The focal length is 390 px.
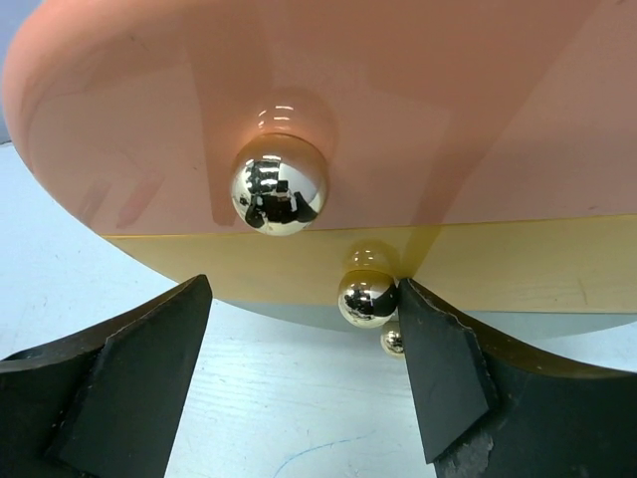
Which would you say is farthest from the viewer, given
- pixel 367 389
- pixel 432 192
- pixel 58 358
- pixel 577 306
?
pixel 367 389

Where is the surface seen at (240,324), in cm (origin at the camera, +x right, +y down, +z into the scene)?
(-6.6, 6.6, 32.6)

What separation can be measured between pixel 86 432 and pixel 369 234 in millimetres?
86

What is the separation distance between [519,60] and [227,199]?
81 mm

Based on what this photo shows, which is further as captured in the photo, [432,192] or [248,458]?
[248,458]

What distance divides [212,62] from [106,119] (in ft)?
0.118

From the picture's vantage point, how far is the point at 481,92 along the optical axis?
0.074m

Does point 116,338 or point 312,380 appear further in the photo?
point 312,380

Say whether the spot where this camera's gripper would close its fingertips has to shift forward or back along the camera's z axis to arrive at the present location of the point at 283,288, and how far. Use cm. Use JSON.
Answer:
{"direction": "forward", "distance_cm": 2.8}

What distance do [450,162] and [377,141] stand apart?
1.8cm

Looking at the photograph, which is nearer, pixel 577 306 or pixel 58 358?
pixel 58 358

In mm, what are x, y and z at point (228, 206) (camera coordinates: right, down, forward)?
(-28, -12, 119)

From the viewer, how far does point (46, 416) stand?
2.41 inches

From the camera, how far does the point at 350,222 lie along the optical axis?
0.383 feet

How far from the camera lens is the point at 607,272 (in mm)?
122

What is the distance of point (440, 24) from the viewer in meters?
0.064

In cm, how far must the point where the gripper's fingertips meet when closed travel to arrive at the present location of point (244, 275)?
3.3

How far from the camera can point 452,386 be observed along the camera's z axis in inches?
3.58

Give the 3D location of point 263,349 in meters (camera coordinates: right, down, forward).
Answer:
(-0.044, 0.082, 0.308)

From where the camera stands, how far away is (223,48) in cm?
7.4

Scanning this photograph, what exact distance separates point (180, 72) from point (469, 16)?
5.6 cm

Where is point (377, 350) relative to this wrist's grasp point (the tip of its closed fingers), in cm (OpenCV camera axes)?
(4.8, 5.8, 12.5)

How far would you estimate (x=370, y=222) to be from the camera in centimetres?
11.5

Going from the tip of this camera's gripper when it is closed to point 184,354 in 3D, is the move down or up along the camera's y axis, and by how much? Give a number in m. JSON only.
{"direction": "down", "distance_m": 0.018}

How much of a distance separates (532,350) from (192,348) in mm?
102

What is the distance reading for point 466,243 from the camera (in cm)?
11.8

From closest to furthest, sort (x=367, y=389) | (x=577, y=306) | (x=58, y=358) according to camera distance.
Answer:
(x=58, y=358), (x=577, y=306), (x=367, y=389)
